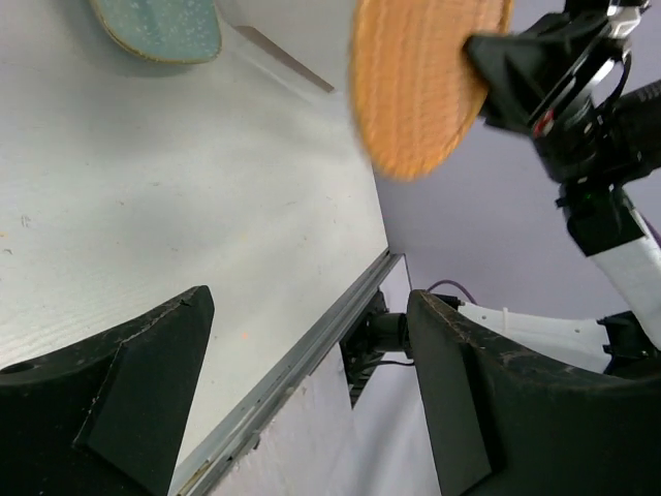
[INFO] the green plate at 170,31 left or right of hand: left
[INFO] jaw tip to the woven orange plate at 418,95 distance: 6 inches
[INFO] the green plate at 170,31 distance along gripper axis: 11 inches
